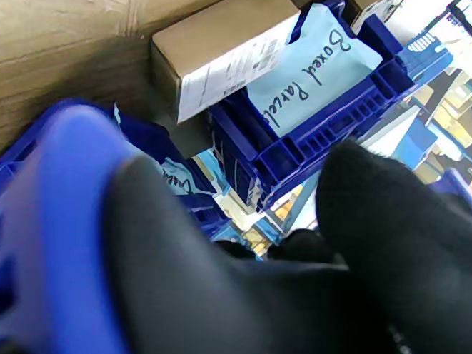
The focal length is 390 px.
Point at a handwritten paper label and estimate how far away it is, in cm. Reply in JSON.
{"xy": [328, 61], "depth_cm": 43.0}
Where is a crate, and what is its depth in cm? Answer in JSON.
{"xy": [267, 161], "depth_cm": 42.0}
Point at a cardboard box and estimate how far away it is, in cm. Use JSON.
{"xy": [220, 47], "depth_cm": 31.3}
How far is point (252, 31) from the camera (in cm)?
32.1
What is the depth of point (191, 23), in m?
0.315
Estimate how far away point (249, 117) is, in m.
0.424
